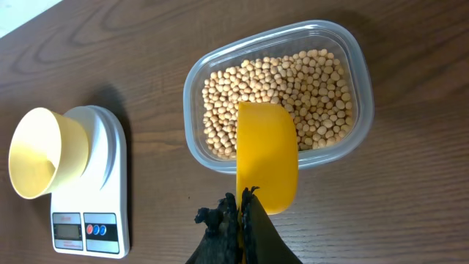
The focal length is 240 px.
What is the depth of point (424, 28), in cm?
22.4
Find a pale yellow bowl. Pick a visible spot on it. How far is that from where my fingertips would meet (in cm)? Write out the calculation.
Where the fingertips would meet: pixel (231, 218), depth ≈ 9.5 cm
Pale yellow bowl: pixel (49, 149), depth ≈ 36.0 cm
Forward = object depth - fingertip depth = 36.0 - 9.5 = 26.5 cm
Right of the fingertips ≈ -27.9 cm
Down from the fingertips ≈ -0.7 cm
Total distance = √(forward² + right² + down²) = √(26.5² + (-27.9)² + (-0.7)²) = 38.5 cm
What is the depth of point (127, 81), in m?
0.378
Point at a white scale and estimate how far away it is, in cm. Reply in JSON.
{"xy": [89, 202], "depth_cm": 34.1}
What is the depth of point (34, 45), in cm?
50.7
